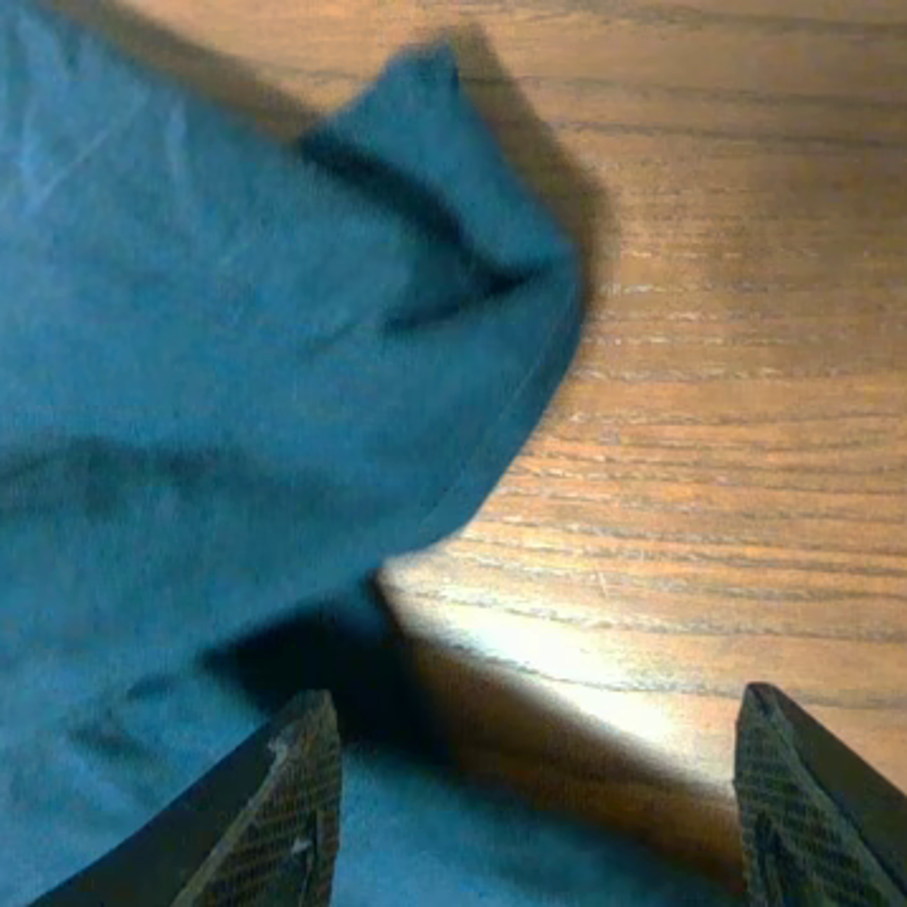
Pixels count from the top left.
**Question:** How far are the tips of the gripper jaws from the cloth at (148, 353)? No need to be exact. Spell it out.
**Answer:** twenty centimetres

